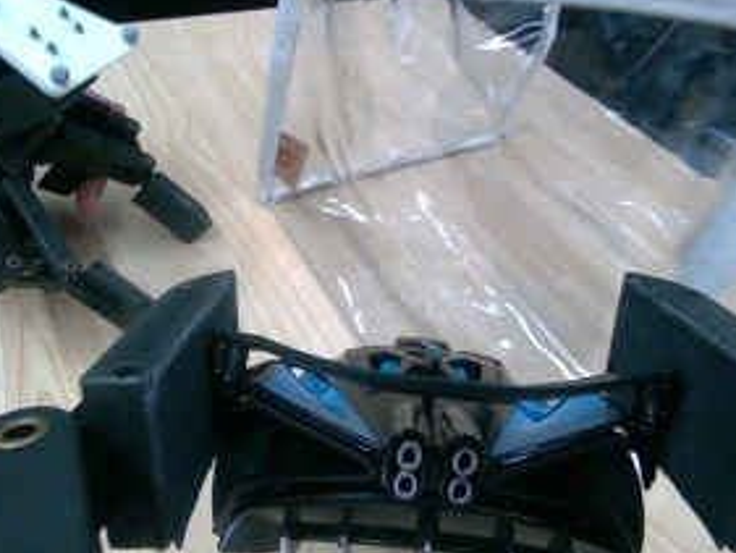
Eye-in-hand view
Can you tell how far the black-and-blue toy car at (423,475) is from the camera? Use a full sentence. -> In this image, the depth of the black-and-blue toy car at (423,475) is roughly 79 millimeters.
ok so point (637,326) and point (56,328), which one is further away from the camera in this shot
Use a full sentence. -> Of point (637,326) and point (56,328), the more remote from the camera is point (56,328).
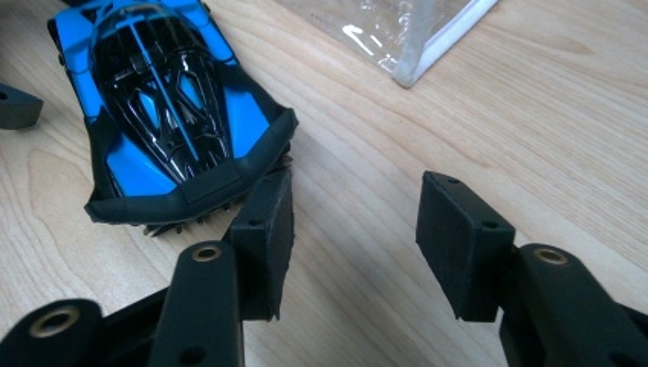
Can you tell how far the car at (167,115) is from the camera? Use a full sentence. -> In this image, the depth of the car at (167,115) is roughly 119 millimeters.
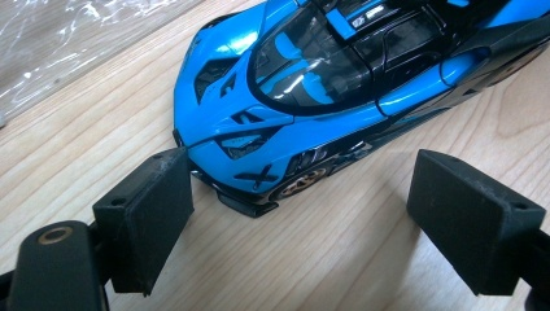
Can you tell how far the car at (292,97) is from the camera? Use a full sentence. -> In this image, the depth of the car at (292,97) is roughly 83 millimeters.
